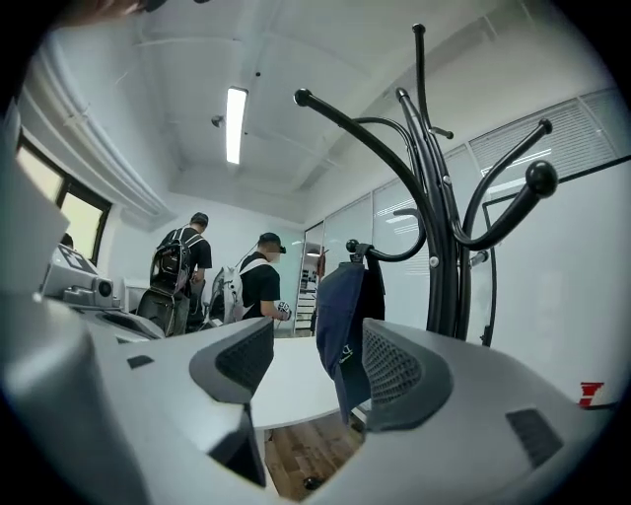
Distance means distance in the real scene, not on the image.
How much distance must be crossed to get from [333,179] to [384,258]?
2621 mm

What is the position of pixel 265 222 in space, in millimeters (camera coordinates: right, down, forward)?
(-1092, -592, 3094)

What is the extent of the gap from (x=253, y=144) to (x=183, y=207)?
1843mm

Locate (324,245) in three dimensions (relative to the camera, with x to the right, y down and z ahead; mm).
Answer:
(141, -79, 2477)

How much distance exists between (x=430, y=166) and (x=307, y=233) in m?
3.165

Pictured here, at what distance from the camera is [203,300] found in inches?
90.92

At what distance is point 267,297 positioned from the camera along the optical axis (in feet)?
2.951

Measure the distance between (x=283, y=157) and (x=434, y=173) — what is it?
300.9 cm

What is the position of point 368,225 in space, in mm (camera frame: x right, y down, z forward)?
(601, -284, 1664)

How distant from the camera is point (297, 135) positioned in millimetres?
2047

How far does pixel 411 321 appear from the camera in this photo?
1.010 metres

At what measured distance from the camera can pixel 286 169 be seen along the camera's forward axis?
286.2 cm

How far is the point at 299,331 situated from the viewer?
9.659ft

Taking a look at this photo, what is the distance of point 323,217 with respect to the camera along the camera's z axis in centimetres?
261.9

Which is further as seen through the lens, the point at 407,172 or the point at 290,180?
the point at 290,180

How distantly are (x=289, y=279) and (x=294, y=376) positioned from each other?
8.918 ft

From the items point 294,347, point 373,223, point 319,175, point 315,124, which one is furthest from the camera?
point 319,175

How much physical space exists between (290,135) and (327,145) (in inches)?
25.07

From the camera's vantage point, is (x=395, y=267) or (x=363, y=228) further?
(x=363, y=228)

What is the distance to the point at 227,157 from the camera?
1.796 metres

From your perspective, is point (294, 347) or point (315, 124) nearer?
point (294, 347)

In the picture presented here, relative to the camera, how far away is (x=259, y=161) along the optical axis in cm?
262.4

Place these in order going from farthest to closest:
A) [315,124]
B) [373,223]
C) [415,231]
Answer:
[315,124]
[373,223]
[415,231]
